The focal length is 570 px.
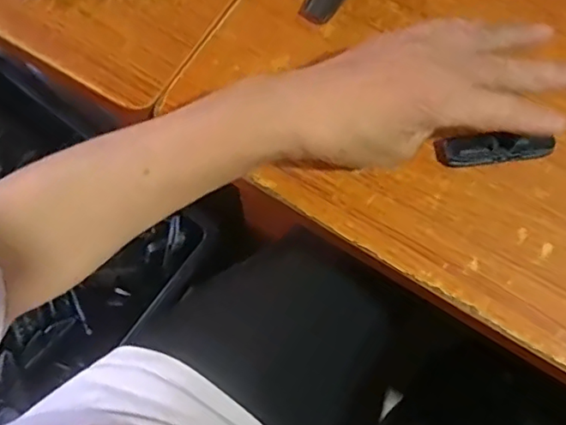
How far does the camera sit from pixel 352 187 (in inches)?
14.75

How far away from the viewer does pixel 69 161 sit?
0.31m

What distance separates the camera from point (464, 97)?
0.32 m

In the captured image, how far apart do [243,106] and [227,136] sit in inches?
0.76

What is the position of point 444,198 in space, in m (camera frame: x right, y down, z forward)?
(0.107, -0.009, 0.372)

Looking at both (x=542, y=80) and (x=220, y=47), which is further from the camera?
(x=220, y=47)

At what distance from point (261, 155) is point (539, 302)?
19.7cm

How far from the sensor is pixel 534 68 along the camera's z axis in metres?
0.33

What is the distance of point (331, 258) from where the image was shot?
0.47 m

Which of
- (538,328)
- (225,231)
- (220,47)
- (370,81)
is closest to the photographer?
(370,81)

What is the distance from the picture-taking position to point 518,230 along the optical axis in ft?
1.20

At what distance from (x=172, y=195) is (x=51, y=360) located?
0.41m

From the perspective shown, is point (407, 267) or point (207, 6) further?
point (207, 6)

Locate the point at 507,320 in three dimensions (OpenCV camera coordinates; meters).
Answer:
(0.139, 0.067, 0.352)

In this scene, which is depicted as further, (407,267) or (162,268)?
(162,268)

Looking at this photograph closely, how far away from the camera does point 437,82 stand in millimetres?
315

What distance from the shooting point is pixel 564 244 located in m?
0.36

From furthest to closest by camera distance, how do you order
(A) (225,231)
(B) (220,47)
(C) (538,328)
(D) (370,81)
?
(A) (225,231) > (B) (220,47) > (C) (538,328) > (D) (370,81)

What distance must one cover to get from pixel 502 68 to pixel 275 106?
13.5cm

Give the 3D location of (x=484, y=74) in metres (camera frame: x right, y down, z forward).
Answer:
(0.117, -0.080, 0.323)

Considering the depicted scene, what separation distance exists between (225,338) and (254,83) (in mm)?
237

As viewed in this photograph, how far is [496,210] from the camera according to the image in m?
0.37

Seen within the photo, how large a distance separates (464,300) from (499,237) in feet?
0.16
